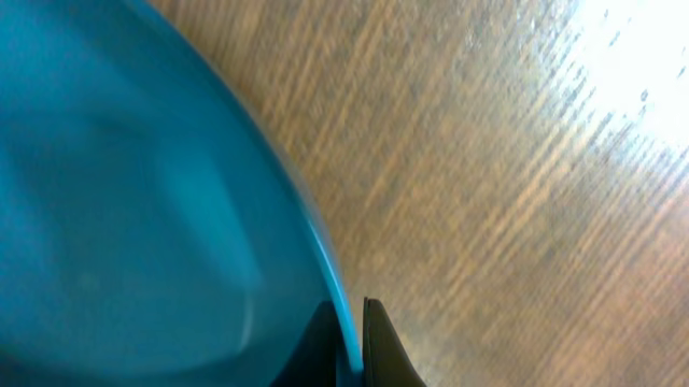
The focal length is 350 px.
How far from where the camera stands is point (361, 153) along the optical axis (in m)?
0.10

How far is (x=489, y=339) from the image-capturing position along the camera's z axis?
0.11 meters

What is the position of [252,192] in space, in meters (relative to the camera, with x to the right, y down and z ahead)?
(-0.027, 0.000, 0.106)

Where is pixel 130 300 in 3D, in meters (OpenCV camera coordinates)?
(-0.075, 0.039, 0.123)

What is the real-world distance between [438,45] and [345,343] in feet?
0.25

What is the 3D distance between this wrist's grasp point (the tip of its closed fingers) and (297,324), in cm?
2.7

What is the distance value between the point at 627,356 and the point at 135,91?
17.0cm

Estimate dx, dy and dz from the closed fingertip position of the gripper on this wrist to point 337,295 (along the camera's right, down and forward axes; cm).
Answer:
(-0.1, -0.2, 1.7)

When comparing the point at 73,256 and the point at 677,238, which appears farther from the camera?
the point at 73,256

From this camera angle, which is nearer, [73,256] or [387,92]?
[387,92]

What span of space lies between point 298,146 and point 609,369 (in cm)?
12.0

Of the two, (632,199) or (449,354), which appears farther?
(449,354)

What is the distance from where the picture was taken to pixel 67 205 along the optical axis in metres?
0.12

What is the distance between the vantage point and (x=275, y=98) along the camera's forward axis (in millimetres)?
99

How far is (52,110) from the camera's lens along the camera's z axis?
10.5 centimetres

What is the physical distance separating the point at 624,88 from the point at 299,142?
8.6 centimetres

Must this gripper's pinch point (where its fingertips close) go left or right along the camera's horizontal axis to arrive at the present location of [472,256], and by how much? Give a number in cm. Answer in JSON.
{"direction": "right", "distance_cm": 3.9}

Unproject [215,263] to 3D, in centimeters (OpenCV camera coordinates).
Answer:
(-4.1, 2.4, 11.4)

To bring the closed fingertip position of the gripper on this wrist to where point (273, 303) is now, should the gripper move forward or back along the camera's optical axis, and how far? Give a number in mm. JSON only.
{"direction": "forward", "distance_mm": 20}

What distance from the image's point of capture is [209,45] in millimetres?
96

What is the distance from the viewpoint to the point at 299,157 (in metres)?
0.10

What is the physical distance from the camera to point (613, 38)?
0.08 metres

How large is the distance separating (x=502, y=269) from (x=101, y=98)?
13.0cm

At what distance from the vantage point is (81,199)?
0.371 ft

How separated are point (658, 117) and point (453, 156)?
51 millimetres
